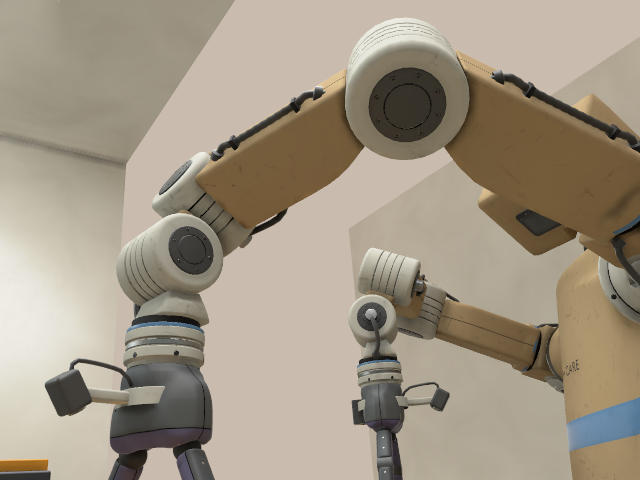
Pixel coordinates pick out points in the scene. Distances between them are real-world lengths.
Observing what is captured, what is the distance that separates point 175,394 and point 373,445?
10.674ft

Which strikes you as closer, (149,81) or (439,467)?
(149,81)

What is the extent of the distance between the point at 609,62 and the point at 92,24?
2.09 metres

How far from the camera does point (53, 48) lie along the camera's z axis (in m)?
2.25

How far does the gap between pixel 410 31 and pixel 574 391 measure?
502 mm

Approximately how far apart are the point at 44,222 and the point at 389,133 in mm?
2564

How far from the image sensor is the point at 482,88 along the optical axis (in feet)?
1.45

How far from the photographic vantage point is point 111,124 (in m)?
2.70

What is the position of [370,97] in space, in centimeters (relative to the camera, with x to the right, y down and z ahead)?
(3.6, -10.2, 43.7)

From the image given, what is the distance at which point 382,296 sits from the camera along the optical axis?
0.84m

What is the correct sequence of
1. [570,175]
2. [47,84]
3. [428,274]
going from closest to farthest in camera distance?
1. [570,175]
2. [47,84]
3. [428,274]

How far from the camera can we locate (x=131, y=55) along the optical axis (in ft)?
7.59

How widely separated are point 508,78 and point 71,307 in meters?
2.50

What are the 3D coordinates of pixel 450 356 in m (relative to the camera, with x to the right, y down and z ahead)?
(0.663, 0.591, 3.085)

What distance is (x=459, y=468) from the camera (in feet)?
9.57

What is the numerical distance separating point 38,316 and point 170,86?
109.7 centimetres

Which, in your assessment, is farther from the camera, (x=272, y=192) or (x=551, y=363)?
(x=551, y=363)

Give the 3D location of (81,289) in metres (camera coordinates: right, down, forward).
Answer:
(-1.044, 0.217, 2.659)

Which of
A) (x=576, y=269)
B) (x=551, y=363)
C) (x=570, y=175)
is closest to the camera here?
(x=570, y=175)

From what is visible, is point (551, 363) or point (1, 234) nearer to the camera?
point (551, 363)

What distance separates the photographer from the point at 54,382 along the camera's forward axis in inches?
15.27

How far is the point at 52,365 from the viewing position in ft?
8.13

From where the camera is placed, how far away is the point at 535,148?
1.518ft
